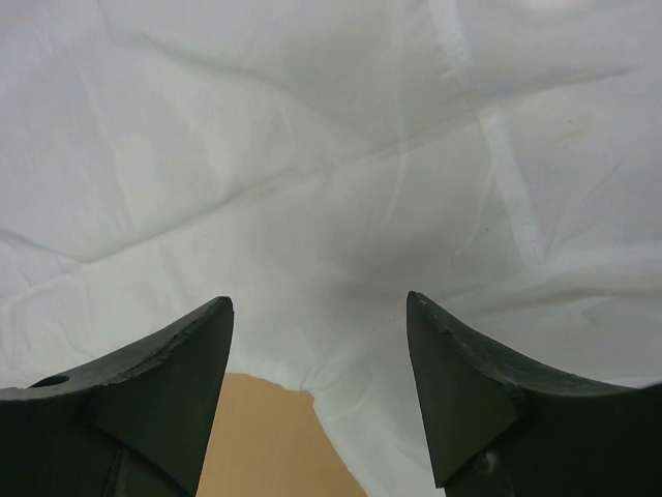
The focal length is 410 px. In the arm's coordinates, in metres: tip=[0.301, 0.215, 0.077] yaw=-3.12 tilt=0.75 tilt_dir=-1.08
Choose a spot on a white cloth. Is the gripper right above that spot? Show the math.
White cloth: pixel (311, 161)
Going straight down, the gripper lands at: (361, 272)
Offset right in the picture ≈ -0.023 m
Offset up in the picture ≈ 0.052 m
Picture right, in the arm's axes = (cos(yaw), sin(yaw)) = (cos(-3.12), sin(-3.12)) = (-1.000, -0.022)
Picture up, in the arm's axes = (-sin(yaw), cos(yaw)) = (0.022, -1.000)
Move = offset right * picture right + offset up * picture up = -0.023 * (-1.000, -0.022) + 0.052 * (0.022, -1.000) = (0.024, -0.051) m
Goal = tip + move = (0.301, 0.215) + (0.024, -0.051) = (0.325, 0.164) m
Distance to move = sqrt(0.024^2 + (-0.051)^2) = 0.056 m
Lined up (within 0.02 m)? 0.056 >= 0.02, so no
